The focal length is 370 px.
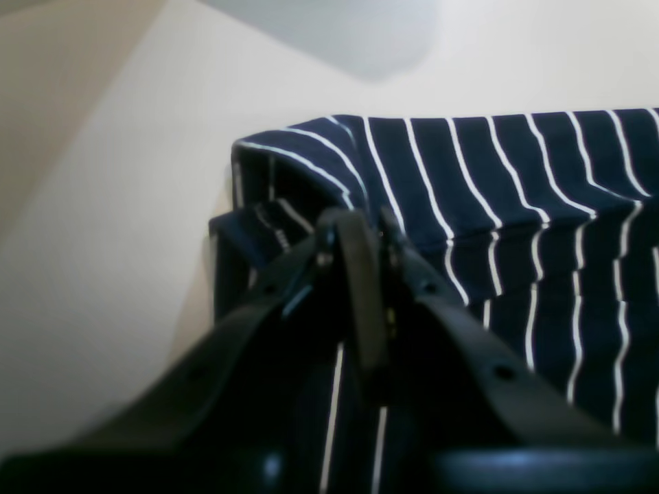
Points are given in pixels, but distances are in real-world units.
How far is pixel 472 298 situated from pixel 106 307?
0.187 meters

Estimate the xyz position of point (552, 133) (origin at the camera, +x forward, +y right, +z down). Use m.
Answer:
(0.219, 0.137, -0.069)

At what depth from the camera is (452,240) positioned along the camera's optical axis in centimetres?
18.3

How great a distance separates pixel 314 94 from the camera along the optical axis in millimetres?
221

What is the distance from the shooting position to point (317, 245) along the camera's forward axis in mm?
104

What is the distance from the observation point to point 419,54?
228mm

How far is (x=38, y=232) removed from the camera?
206 mm

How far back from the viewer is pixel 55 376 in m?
0.192

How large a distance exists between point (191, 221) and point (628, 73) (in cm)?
28.9

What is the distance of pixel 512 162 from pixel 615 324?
0.345 ft

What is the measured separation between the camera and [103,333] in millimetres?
195

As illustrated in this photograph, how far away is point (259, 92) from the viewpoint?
22.1cm

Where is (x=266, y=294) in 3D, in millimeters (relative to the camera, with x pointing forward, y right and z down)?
(86, -14, 11)

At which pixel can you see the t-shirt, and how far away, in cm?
(595, 240), 19.6 cm

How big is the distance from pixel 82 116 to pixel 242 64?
9.4cm
